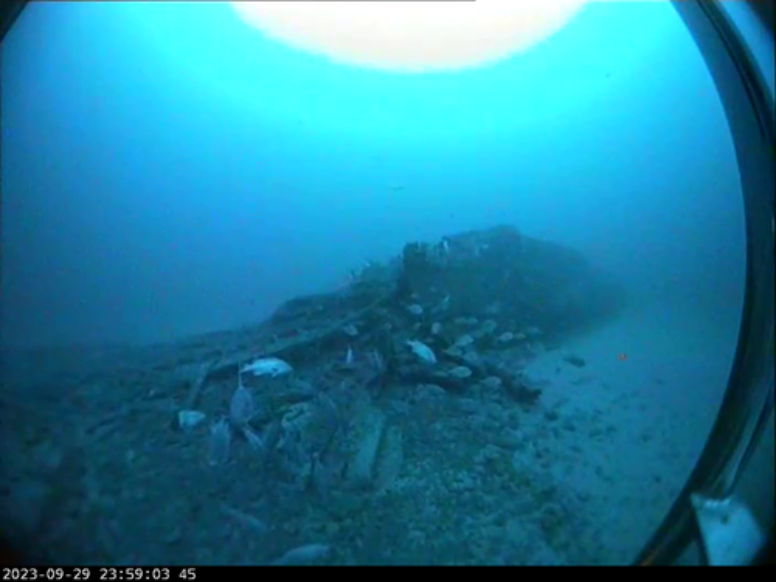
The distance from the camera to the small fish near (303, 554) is 3.9 meters.
